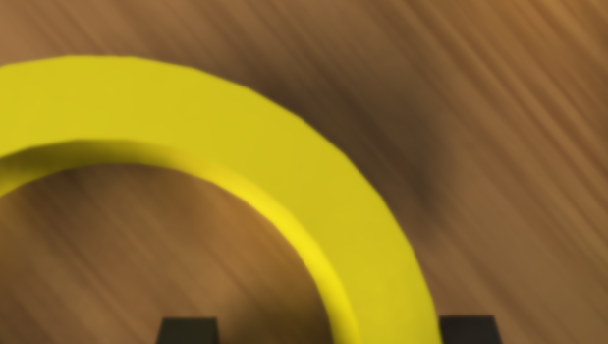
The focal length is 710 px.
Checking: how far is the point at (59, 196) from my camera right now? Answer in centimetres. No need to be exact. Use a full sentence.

The distance between the lens and the point at (59, 196) is 12 centimetres.

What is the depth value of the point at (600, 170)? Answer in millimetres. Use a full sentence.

The z-distance from the camera to the point at (600, 170) is 140 millimetres.

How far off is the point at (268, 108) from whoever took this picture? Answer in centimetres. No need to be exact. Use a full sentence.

Seen from the camera, the point at (268, 108) lies at a depth of 11 centimetres.

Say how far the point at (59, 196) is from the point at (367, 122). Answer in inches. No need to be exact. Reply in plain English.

Straight-line distance, the point at (59, 196) to the point at (367, 122): 2 inches.

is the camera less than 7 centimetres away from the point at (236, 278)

No

